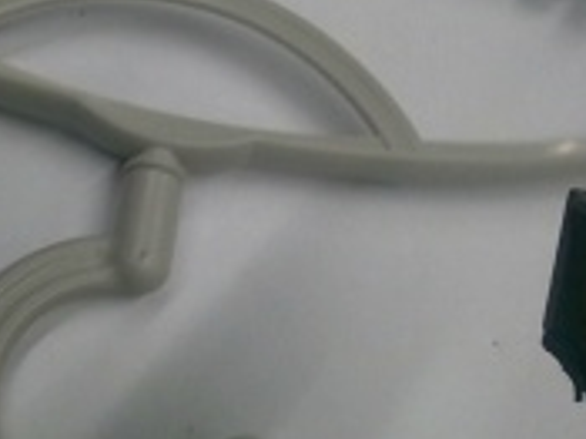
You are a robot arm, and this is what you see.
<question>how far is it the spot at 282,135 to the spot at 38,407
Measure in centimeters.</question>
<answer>8.4 cm</answer>
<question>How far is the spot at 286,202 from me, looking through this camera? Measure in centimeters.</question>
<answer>17.0 cm</answer>
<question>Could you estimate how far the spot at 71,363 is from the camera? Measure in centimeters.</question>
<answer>13.7 cm</answer>
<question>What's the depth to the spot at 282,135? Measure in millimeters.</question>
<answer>176 mm</answer>
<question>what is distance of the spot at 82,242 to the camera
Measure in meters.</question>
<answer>0.148 m</answer>
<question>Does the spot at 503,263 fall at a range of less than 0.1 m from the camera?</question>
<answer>No</answer>
